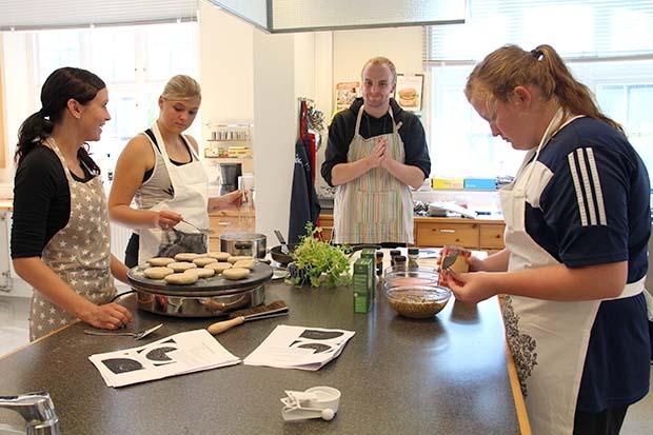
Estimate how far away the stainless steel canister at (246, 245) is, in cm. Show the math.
Opposite edges: (219, 240), (266, 246)
Real size: about 17.4 cm
Apparent size = sqrt((266 - 219)^2 + (246 - 240)^2) = 47 px
Focal length: about 590 px
Distance from the camera = focal length * real size / apparent size = 590 * 17.4 / 47 = 218.4 cm
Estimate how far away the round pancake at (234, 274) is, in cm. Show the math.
Opposite edges: (221, 274), (250, 272)
Real size: about 8.1 cm
Apparent size = sqrt((250 - 221)^2 + (274 - 272)^2) = 29 px
Distance from the camera = focal length * real size / apparent size = 590 * 8.1 / 29 = 164.8 cm
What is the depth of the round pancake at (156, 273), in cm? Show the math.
Opposite edges: (143, 272), (173, 272)
Real size: about 8.4 cm
Apparent size = 173 - 143 = 30 px
Distance from the camera = focal length * real size / apparent size = 590 * 8.4 / 30 = 165.2 cm
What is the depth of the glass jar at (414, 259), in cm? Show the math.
Opposite edges: (413, 247), (413, 269)
Real size: about 7.7 cm
Apparent size = 269 - 247 = 22 px
Distance from the camera = focal length * real size / apparent size = 590 * 7.7 / 22 = 206.5 cm
